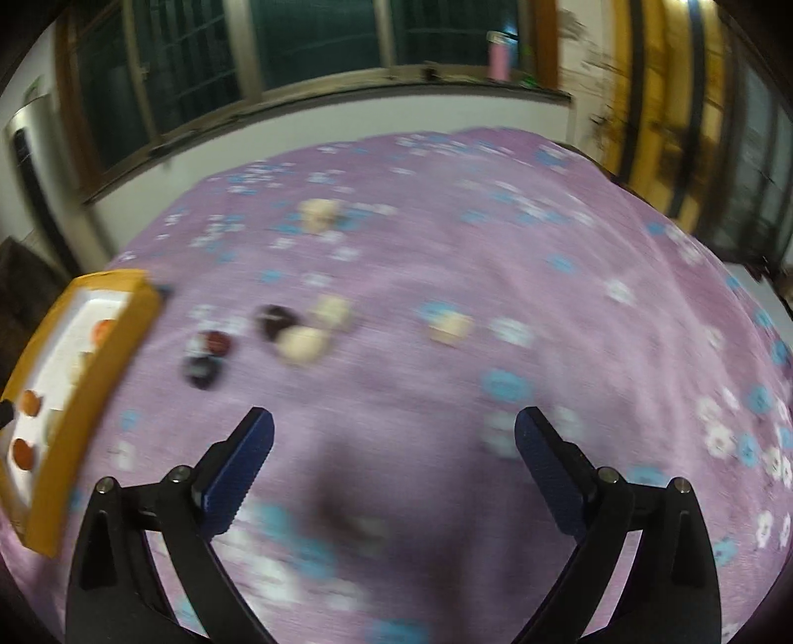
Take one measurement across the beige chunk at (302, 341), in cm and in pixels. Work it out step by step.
True size: about 2.4 cm
Edges: (298, 364), (305, 326)
Size in pixels = sqrt((305 - 298)^2 + (364 - 326)^2) = 39 px
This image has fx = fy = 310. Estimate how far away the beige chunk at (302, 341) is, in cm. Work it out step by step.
Distance = focal length * true size / size in pixels = 310 * 2.4 / 39 = 19.1 cm
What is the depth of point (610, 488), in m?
0.06
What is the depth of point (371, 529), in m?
0.12
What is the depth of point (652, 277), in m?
0.19
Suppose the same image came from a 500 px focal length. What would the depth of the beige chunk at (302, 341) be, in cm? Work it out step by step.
Distance = focal length * true size / size in pixels = 500 * 2.4 / 39 = 30.8 cm
